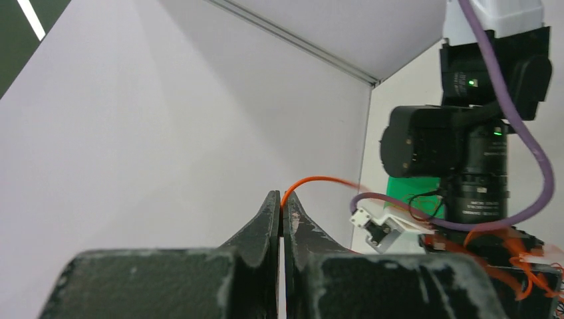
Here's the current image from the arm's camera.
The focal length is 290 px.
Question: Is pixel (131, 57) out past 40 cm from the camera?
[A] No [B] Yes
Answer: [B] Yes

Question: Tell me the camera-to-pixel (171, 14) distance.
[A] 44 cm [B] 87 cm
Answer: [B] 87 cm

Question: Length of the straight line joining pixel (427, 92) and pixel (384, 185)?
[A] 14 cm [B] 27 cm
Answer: [B] 27 cm

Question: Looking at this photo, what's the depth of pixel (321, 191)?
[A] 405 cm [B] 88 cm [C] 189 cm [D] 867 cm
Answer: [B] 88 cm

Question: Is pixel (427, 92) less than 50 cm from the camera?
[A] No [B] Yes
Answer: [A] No

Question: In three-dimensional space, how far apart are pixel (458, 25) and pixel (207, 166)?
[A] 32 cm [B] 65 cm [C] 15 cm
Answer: [B] 65 cm

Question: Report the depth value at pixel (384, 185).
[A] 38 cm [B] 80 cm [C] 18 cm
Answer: [B] 80 cm

